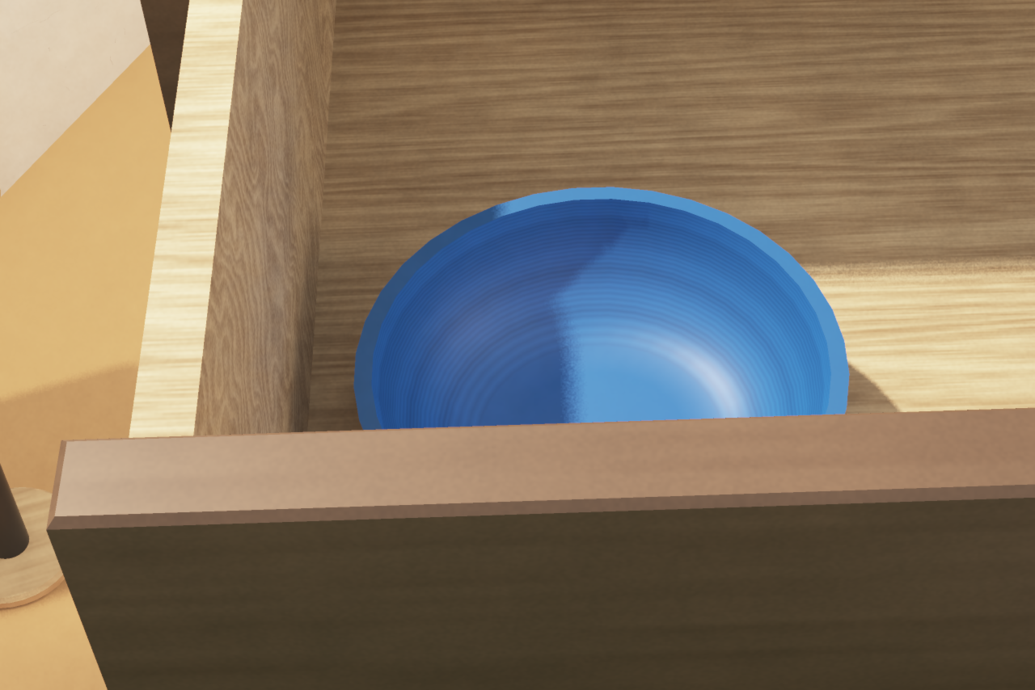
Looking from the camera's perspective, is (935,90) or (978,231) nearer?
(978,231)

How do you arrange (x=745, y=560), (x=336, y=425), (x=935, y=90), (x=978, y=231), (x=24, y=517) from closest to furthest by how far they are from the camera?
(x=745, y=560), (x=336, y=425), (x=978, y=231), (x=935, y=90), (x=24, y=517)

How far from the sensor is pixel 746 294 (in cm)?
35.3

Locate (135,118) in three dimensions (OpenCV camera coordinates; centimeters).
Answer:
(-23.3, -13.8, 120.1)

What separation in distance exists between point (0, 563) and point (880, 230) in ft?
2.289

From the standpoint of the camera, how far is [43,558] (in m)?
0.985

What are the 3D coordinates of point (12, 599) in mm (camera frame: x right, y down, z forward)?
(-249, 126, 972)

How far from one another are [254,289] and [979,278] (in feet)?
0.490

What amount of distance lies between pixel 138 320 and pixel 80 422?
0.246ft

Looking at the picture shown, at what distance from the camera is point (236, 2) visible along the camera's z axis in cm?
29.6

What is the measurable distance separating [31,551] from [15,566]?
1.1 centimetres

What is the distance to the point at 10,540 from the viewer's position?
97.7 cm

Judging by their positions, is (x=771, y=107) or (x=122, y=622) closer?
(x=122, y=622)

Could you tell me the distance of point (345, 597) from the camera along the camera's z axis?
221 mm

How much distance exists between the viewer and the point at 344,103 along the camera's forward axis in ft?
1.352

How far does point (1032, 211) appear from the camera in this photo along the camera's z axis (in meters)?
0.386

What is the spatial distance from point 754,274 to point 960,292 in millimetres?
47

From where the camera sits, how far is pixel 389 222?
0.390 meters

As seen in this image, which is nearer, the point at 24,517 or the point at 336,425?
the point at 336,425

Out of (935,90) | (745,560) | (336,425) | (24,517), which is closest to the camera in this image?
(745,560)

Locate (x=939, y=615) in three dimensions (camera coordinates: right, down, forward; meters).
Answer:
(0.048, 0.031, 0.226)

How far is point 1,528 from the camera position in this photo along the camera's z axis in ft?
3.172
